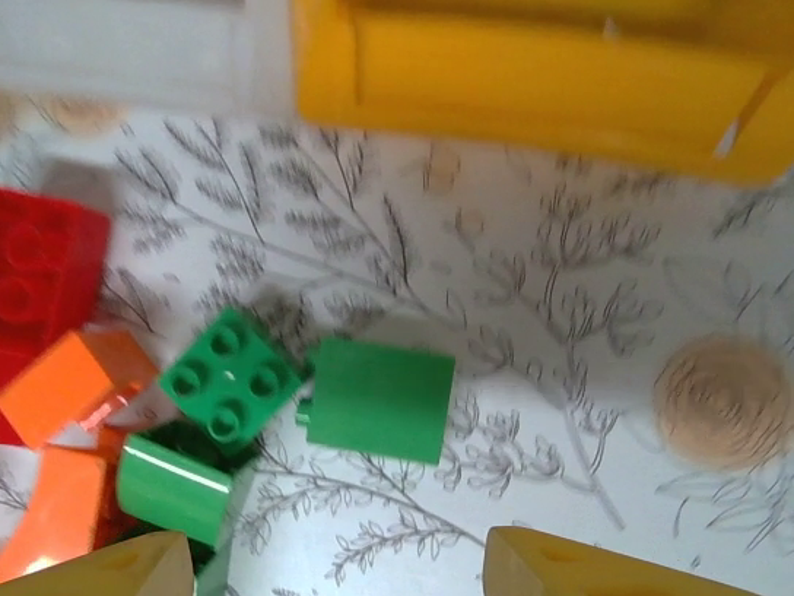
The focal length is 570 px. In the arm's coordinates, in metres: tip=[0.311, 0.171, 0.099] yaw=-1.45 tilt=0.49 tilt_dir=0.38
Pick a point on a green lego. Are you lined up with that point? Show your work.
Green lego: pixel (228, 376)
Where the gripper would land: (371, 462)
Offset right in the picture: about -0.039 m
Offset up in the picture: about 0.028 m
Picture right, in the arm's axes = (cos(yaw), sin(yaw)) = (cos(-1.45), sin(-1.45)) = (0.121, -0.993)
Picture up, in the arm's axes = (-sin(yaw), cos(yaw)) = (0.993, 0.121)
Move = offset right * picture right + offset up * picture up = -0.039 * (0.121, -0.993) + 0.028 * (0.993, 0.121) = (0.023, 0.042) m
New position = tip + move = (0.311, 0.171) + (0.023, 0.042) = (0.334, 0.213) m
Distance to move = sqrt(0.023^2 + 0.042^2) = 0.048 m
Lined up (within 0.02 m)? 0.048 >= 0.02, so no
